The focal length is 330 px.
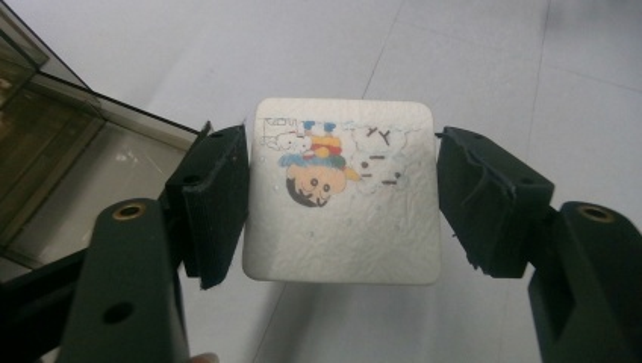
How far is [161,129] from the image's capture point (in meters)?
0.154

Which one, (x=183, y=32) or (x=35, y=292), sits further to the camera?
(x=183, y=32)

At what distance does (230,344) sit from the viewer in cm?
13.2

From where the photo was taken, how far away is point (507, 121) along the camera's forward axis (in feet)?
0.590

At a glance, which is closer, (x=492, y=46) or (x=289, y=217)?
(x=289, y=217)

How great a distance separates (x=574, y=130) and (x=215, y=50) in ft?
0.685

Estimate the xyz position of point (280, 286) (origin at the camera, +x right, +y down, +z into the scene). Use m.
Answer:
(-0.017, 0.045, 0.142)

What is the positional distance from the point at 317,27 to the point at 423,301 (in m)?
0.168

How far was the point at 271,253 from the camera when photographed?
86mm

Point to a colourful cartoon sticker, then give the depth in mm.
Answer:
(318,161), 92 mm

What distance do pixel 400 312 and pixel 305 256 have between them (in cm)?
7.3

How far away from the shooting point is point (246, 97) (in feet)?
0.598

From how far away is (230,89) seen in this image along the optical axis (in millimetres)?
184

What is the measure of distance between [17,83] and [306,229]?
140 millimetres

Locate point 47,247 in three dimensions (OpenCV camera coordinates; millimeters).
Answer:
(-122, 29, 145)

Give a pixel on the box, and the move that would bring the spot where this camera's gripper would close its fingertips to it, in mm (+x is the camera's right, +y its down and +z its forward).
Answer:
(67, 161), offset (-130, -6, 53)

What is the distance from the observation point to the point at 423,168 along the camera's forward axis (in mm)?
92

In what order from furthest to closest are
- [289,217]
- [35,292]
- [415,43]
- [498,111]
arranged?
[415,43] > [498,111] > [289,217] > [35,292]

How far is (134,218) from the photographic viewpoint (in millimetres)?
64

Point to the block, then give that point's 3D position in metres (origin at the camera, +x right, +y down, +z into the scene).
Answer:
(344,191), at (0.006, 0.003, 0.090)
